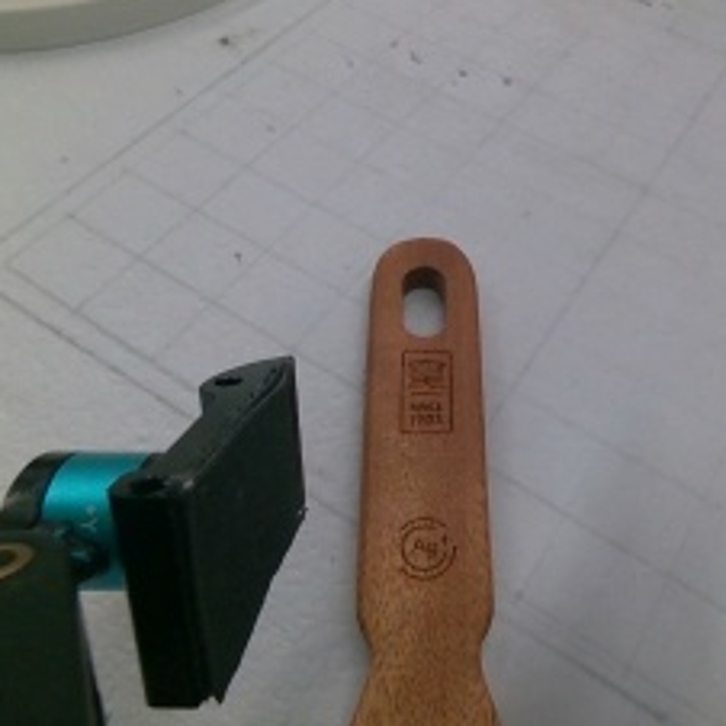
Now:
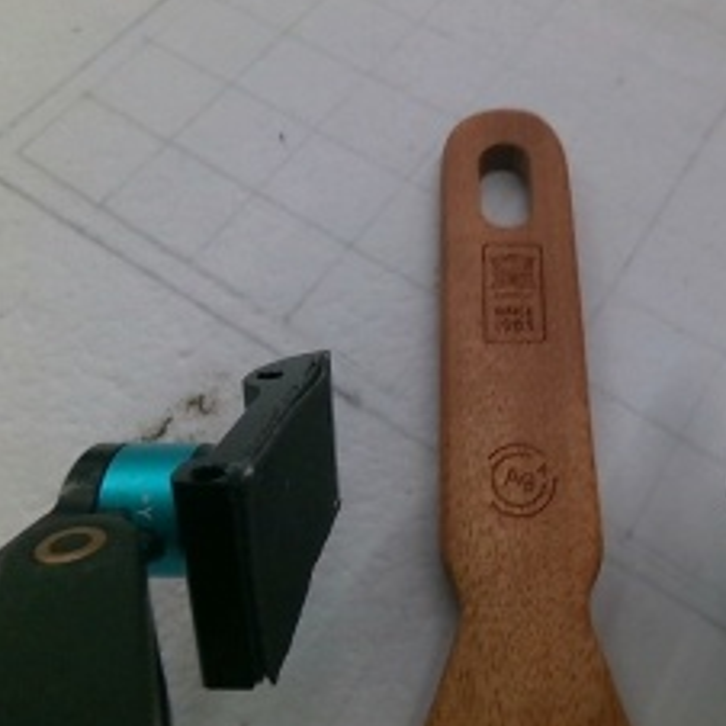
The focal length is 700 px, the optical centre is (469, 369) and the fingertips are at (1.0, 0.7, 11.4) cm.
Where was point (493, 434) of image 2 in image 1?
[405, 510]
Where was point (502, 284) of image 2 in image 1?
[417, 384]
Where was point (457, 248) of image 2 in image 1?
[382, 354]
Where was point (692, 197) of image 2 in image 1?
[582, 313]
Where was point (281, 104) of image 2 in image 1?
[238, 228]
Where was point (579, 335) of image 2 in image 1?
[481, 427]
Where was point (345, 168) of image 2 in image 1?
[290, 283]
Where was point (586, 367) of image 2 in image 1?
[485, 454]
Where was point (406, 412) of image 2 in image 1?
[333, 492]
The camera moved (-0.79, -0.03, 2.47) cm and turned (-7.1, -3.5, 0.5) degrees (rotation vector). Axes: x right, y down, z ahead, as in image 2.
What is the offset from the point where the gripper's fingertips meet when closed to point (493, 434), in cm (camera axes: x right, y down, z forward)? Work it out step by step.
Match in image 1: (405, 510)
Lens distortion: small
With the camera's turn undone = (405, 510) rotated by (7.1, 3.5, -0.5) degrees = (450, 421)
Shift in x = 450 − 493 = -43 px
Pixels from centre = 450 − 469 = -19 px
Depth = (focal length × move right − pixels from centre × move ahead) ÷ shift = (700 × (-0.79) − (-19) × 2.47) ÷ (-43) = (-553 − (-46.93)) ÷ (-43) = -506.07 ÷ (-43) = 11.8 cm
Right of the camera = (x − centre x) × depth ÷ focal length = (493 − 469) × 11.8 ÷ 700 = 0.4 cm
Down from the camera = (y − centre y) × depth ÷ focal length = (434 − 369) × 11.8 ÷ 700 = 1.1 cm
From the fingertips = (right, down, depth) − fingertips = (0.4, 1.1, 11.8) − (1.0, 0.7, 11.4) = (-0.6, 0.4, 0.4) cm
Between the fingers? yes
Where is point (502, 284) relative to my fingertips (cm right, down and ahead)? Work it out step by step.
Match in image 1: (417, 384)
Lens distortion: small
With the camera's turn undone = (417, 384) rotated by (7.1, 3.5, -0.5) degrees = (460, 297)
Shift in x = 460 − 502 = -42 px
Pixels from centre = 460 − 469 = -9 px
Depth = (focal length × move right − pixels from centre × move ahead) ÷ shift = (700 × (-0.79) − (-9) × 2.47) ÷ (-42) = (-553 − (-22.23)) ÷ (-42) = -530.77 ÷ (-42) = 12.6 cm
Right of the camera = (x − centre x) × depth ÷ focal length = (502 − 469) × 12.6 ÷ 700 = 0.6 cm
Down from the camera = (y − centre y) × depth ÷ focal length = (284 − 369) × 12.6 ÷ 700 = -1.5 cm
From the fingertips = (right, down, depth) − fingertips = (0.6, -1.5, 12.6) − (1.0, 0.7, 11.4) = (-0.4, -2.2, 1.2) cm
Between the fingers? no
